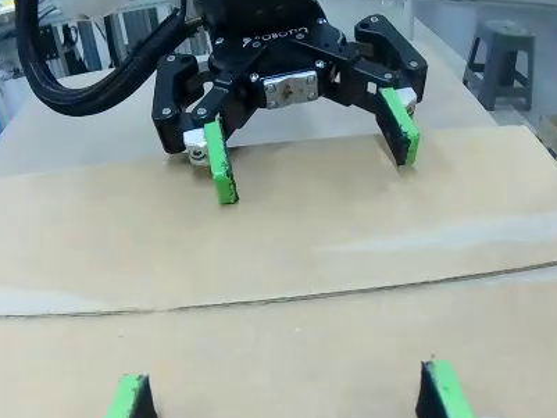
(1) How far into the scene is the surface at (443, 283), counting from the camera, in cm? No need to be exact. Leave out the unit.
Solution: 19
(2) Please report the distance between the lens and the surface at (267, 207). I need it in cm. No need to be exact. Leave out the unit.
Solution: 23
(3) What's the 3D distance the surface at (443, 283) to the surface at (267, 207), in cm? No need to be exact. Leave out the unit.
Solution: 9
